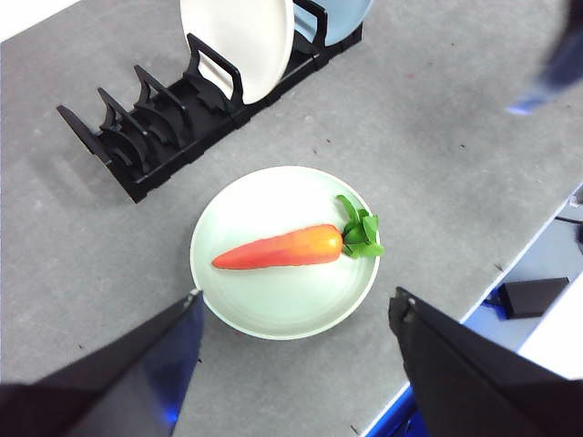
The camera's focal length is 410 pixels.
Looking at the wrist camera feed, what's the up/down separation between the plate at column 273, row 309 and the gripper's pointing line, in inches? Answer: down by 6.5 inches
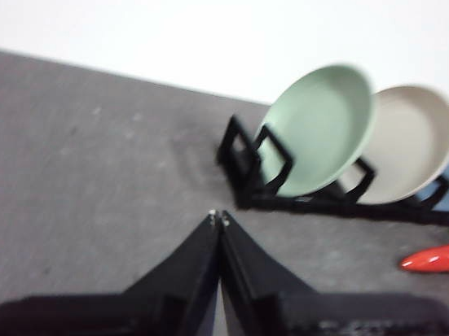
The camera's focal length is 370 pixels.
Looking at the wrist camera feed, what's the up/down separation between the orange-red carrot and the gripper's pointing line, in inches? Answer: down by 8.7 inches
